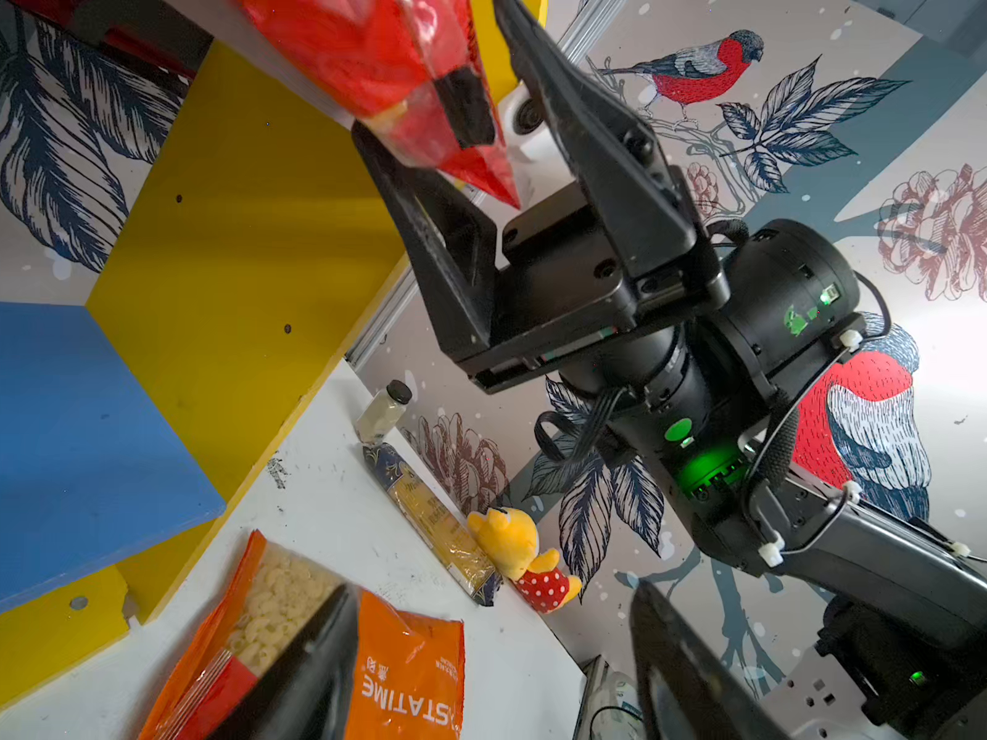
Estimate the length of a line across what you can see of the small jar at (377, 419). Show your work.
True size ~ 11.5 cm
Endpoints: (362, 441), (404, 383)
Size in pixels = sqrt((404 - 362)**2 + (441 - 383)**2) = 72 px
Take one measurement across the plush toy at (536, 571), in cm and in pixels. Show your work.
True size ~ 18.9 cm
Endpoints: (488, 511), (563, 604)
Size in pixels = sqrt((563 - 488)**2 + (604 - 511)**2) = 119 px
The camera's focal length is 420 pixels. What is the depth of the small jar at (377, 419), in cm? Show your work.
Distance = focal length * true size / size in pixels = 420 * 11.5 / 72 = 67.1 cm
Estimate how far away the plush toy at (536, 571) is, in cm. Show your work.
Distance = focal length * true size / size in pixels = 420 * 18.9 / 119 = 66.7 cm
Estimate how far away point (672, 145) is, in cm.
67.8
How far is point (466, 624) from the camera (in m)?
0.565
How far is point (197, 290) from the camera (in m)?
0.295
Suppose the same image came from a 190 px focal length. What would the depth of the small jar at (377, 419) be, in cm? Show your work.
Distance = focal length * true size / size in pixels = 190 * 11.5 / 72 = 30.3 cm
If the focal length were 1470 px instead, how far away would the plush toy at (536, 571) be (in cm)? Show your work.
Distance = focal length * true size / size in pixels = 1470 * 18.9 / 119 = 233.5 cm
